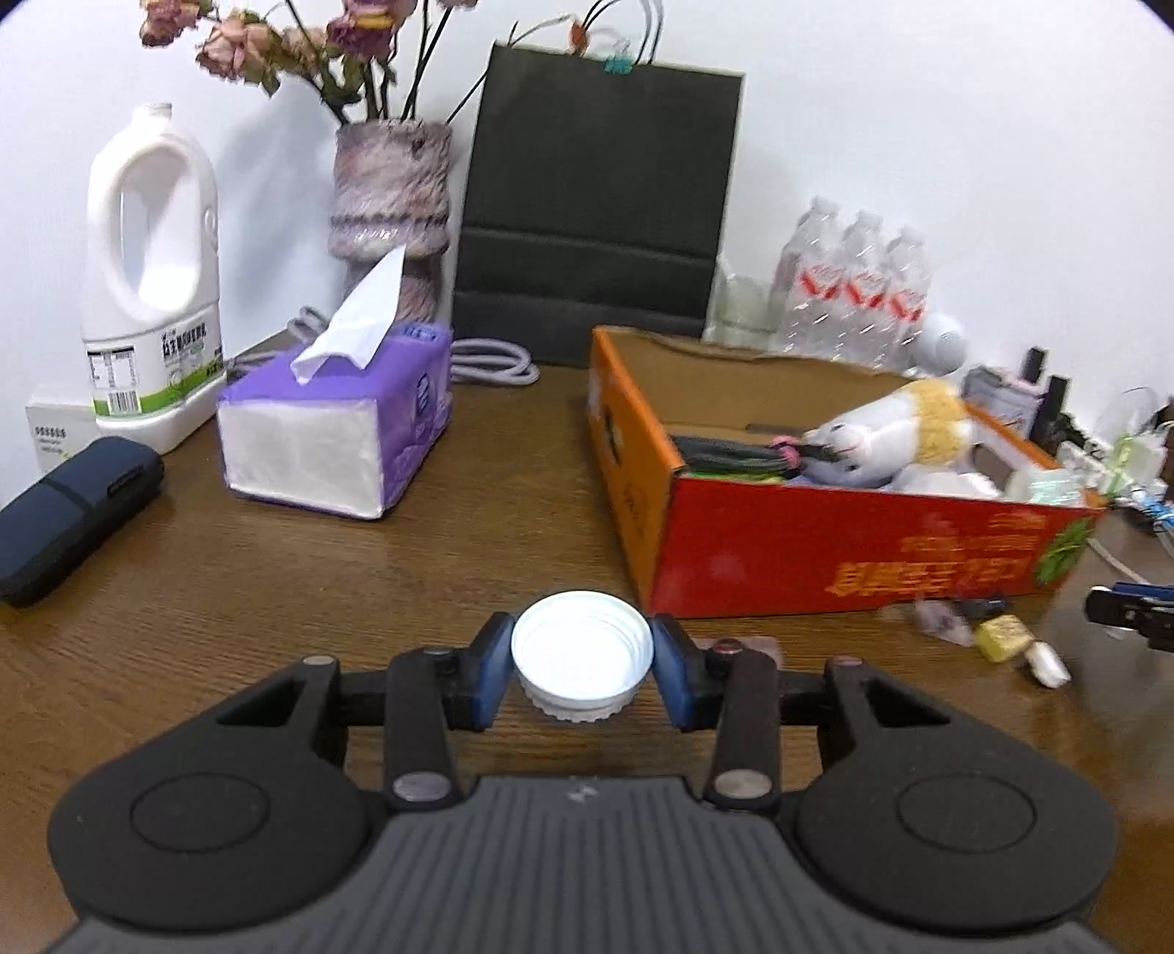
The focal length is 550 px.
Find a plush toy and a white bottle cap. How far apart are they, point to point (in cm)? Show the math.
Plush toy: at (923, 422), depth ≈ 30.7 cm
White bottle cap: at (580, 647), depth ≈ 12.9 cm
Difference in the image plane ≈ 23.7 cm
Depth difference = 30.7 − 12.9 = 17.8 cm
Straight-line distance = √(difference in the image plane² + depth difference²) = √(23.7² + 17.8²) = 29.6 cm
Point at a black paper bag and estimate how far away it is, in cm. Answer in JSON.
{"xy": [596, 173], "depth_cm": 46.0}
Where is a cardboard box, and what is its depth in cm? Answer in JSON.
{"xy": [706, 548], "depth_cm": 21.0}
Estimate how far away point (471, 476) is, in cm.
32.3
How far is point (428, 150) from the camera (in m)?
0.454
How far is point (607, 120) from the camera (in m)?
0.438
